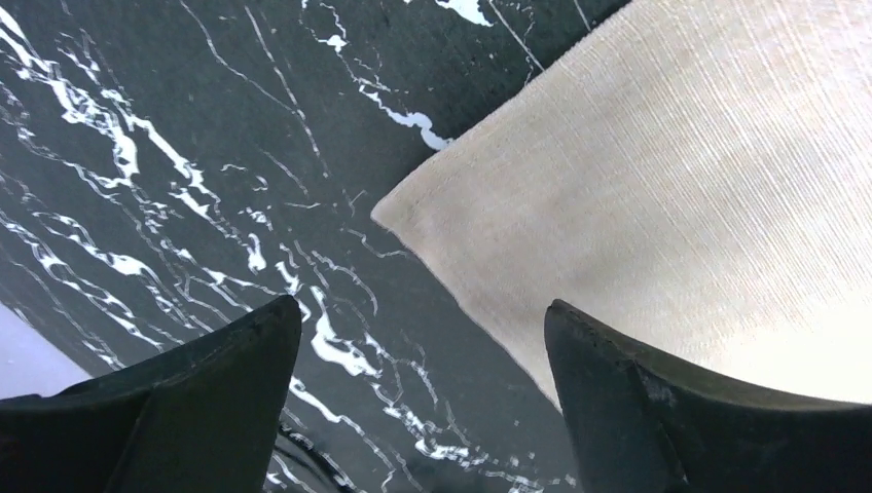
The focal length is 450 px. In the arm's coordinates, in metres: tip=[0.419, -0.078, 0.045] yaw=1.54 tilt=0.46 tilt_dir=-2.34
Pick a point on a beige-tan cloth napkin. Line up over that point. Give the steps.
Beige-tan cloth napkin: at (652, 195)
Spot straight below the gripper: (447, 258)
Error right in the picture ~ 0.064 m
Error up in the picture ~ 0.038 m
Picture right, in the arm's axes = (cos(yaw), sin(yaw)) = (cos(1.54), sin(1.54)) = (0.031, 1.000)
Picture up, in the arm's axes = (-sin(yaw), cos(yaw)) = (-1.000, 0.031)
Move = error right * picture right + error up * picture up = 0.064 * (0.031, 1.000) + 0.038 * (-1.000, 0.031) = (-0.036, 0.065) m
Goal = tip + move = (0.419, -0.078) + (-0.036, 0.065) = (0.383, -0.013) m
Length of the move = sqrt((-0.036)**2 + 0.065**2) = 0.074 m
Lined up to begin with (within 0.02 m)? 0.074 >= 0.02, so no
